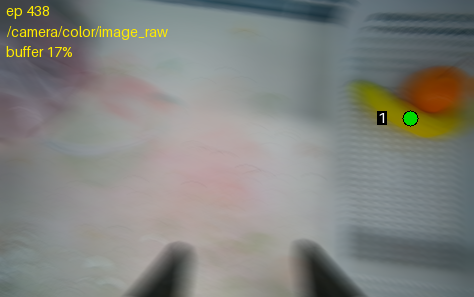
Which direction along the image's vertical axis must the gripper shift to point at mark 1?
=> up
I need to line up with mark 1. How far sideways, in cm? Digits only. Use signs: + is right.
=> 24.0
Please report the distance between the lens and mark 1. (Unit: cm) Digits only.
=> 23.3
